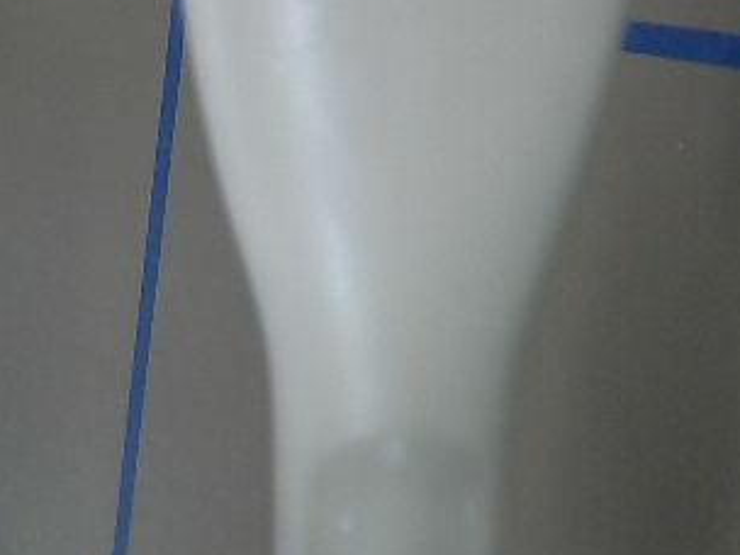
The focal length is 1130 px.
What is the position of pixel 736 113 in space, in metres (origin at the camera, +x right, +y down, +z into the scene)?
(0.107, -0.049, 0.339)

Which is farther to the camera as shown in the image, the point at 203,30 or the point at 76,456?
the point at 76,456

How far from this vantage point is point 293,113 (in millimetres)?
116

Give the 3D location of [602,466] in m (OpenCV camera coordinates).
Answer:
(0.076, 0.062, 0.380)

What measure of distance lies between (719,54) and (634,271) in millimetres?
71

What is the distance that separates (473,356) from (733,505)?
26.4cm

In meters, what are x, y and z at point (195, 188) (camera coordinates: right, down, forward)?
(-0.077, -0.039, 0.490)

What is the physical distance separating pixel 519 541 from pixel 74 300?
26.4 cm

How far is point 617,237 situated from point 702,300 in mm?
33

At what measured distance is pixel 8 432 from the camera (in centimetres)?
60.6

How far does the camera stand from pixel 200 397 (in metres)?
0.502

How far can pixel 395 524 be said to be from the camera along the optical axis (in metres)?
0.115

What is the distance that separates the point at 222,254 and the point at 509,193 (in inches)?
14.89

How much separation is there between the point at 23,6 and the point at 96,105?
0.256 feet

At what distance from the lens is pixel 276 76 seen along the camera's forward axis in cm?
11.7

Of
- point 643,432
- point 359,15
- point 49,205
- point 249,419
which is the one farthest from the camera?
point 49,205

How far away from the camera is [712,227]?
0.348 metres

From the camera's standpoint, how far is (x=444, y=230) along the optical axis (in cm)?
11.3

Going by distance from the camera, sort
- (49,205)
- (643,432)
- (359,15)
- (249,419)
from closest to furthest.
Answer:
(359,15), (643,432), (249,419), (49,205)

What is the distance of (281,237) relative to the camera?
0.396 ft

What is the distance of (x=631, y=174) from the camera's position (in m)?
0.362

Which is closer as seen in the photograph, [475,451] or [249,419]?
[475,451]

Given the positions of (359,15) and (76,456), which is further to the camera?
(76,456)
